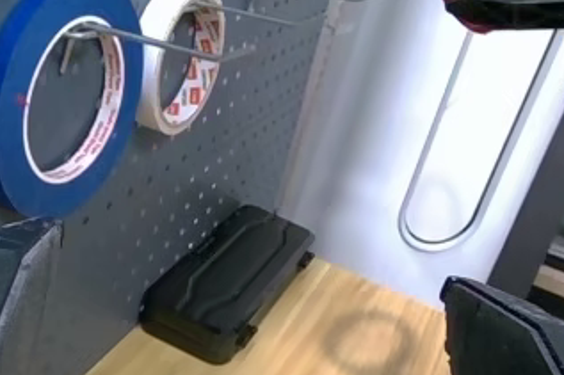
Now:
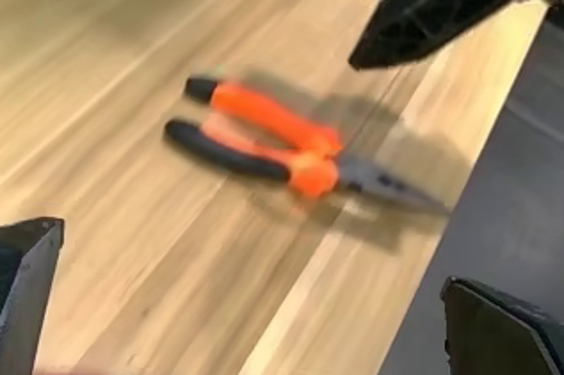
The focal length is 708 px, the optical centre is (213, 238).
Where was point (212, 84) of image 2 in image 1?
out of view
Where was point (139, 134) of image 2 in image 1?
out of view
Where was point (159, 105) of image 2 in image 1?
out of view
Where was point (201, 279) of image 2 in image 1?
out of view
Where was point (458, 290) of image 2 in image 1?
on the gripper
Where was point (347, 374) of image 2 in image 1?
out of view
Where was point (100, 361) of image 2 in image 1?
out of view
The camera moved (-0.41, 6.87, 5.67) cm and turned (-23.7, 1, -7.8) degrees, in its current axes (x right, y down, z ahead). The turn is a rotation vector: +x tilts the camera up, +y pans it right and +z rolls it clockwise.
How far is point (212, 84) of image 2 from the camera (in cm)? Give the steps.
Match in image 1: out of view, so can't triangulate
Depth ~ 38.0 cm
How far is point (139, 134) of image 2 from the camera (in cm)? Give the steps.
Match in image 1: out of view, so can't triangulate
Depth ~ 36.4 cm
